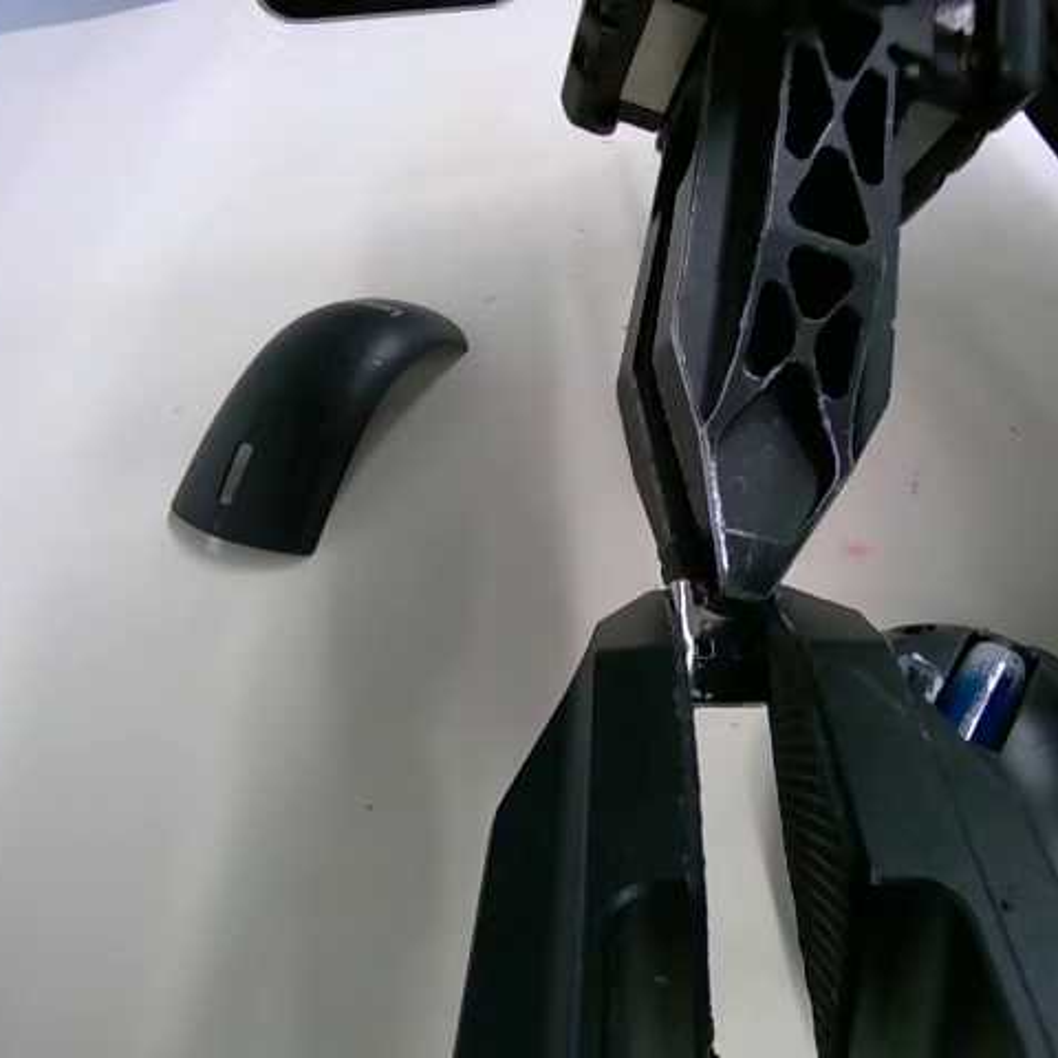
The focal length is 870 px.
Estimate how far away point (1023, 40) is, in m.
0.110
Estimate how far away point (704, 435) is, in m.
0.092
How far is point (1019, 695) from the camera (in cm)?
17.4
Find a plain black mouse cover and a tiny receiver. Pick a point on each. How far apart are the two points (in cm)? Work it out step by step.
Plain black mouse cover: at (311, 419), depth ≈ 26.3 cm
Tiny receiver: at (691, 624), depth ≈ 9.2 cm
Gap across the image ≈ 11.3 cm
Depth gap = 26.3 - 9.2 = 17.1 cm
Distance = √(gap across the image² + depth gap²) = √(11.3² + 17.1²) = 20.5 cm
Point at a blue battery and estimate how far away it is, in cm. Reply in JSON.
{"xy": [988, 686], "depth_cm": 17.7}
